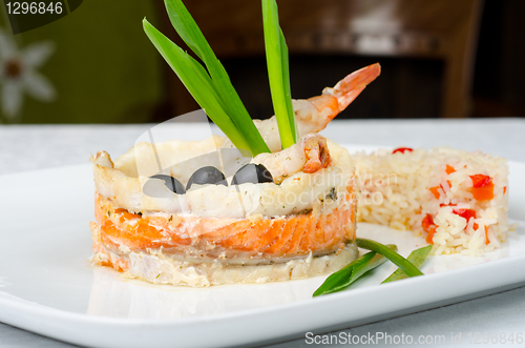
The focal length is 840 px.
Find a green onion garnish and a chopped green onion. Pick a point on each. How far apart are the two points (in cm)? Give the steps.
Green onion garnish: at (352, 272), depth ≈ 28.3 cm
Chopped green onion: at (195, 83), depth ≈ 30.0 cm
Offset across the image ≈ 8.5 cm
Depth offset = 30.0 - 28.3 = 1.7 cm
Distance = √(offset across the image² + depth offset²) = √(8.5² + 1.7²) = 8.7 cm
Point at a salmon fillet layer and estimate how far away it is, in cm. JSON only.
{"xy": [223, 244], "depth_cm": 28.7}
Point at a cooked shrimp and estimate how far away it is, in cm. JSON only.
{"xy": [319, 107], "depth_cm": 34.3}
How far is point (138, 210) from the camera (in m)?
0.294
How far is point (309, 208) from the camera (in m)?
0.298
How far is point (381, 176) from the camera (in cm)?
37.7
